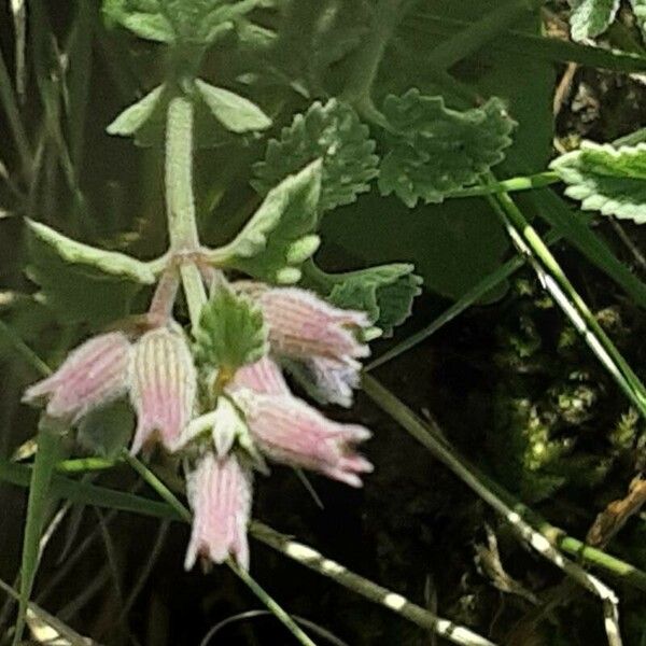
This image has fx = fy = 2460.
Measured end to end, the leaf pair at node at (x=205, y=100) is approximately 1.3 cm.
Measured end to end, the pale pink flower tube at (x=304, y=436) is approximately 1.2 cm.
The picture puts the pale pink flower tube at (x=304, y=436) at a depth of 18.4 cm.
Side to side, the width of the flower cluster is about 2.4 cm.
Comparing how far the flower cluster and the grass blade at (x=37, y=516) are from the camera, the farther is the grass blade.
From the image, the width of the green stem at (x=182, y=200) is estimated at 0.2 cm.
